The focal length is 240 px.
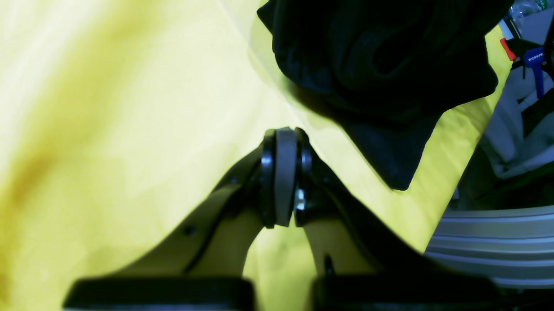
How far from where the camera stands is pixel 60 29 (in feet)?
0.458

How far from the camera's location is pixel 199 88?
0.168 meters

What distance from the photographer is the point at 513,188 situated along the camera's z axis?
2.818ft

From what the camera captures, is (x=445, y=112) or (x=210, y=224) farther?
(x=445, y=112)

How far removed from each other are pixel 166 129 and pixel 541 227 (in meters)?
0.314

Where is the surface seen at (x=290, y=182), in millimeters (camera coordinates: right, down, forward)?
(3, 10, 95)

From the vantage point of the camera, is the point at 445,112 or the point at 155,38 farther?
the point at 445,112

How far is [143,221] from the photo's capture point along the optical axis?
5.37 inches

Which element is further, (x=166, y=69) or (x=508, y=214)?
(x=508, y=214)

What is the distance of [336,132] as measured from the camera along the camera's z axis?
0.212 m

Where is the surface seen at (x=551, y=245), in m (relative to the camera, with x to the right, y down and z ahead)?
(0.223, 0.073, 0.188)

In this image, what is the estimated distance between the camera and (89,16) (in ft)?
0.486

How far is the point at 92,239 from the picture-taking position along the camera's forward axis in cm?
12.5

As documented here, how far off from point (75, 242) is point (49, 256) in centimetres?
1.2

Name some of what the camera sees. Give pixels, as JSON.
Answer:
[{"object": "shirt", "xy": [380, 65]}]

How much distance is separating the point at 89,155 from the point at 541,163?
3.908ft

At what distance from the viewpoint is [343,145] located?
0.212 m

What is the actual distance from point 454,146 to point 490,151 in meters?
0.837
